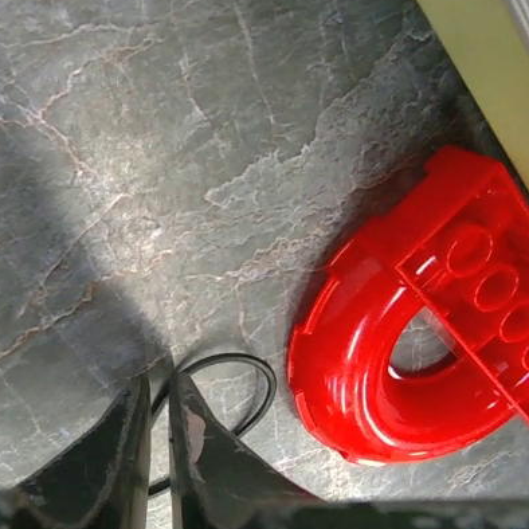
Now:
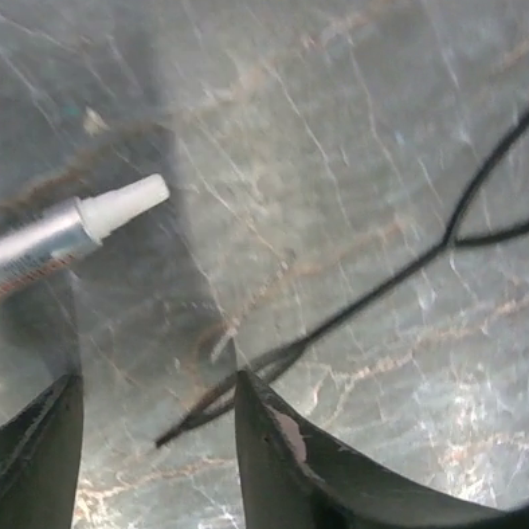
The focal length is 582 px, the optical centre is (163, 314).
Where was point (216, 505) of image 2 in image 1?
out of view
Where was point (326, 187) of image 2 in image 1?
[3, 473]
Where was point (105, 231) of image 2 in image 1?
out of view
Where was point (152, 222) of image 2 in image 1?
out of view
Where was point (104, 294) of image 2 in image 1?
out of view
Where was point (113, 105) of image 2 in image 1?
out of view
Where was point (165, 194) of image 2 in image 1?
out of view
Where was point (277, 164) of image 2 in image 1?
out of view
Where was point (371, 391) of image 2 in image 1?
out of view
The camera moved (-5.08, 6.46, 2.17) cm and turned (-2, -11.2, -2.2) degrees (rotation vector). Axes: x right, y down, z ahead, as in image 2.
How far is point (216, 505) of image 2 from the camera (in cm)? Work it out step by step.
In image 1: out of view, so can't triangulate
Depth: about 17.8 cm
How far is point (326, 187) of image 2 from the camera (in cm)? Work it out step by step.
In image 1: (3, 473)
Lens distortion: small
Without the rotation = (3, 473) rotated by (2, 11.2, 2.2) degrees = (116, 442)
Parallax in y = 442 - 187 = 255 px
Pixels from centre = 442 - 314 = 128 px
Depth = (focal length * move down - pixels from centre * move ahead) / parallax = (582 * 6.46 - 128 * 2.17) / 255 = (3759.72 - 277.76) / 255 = 3481.96 / 255 = 13.7 cm
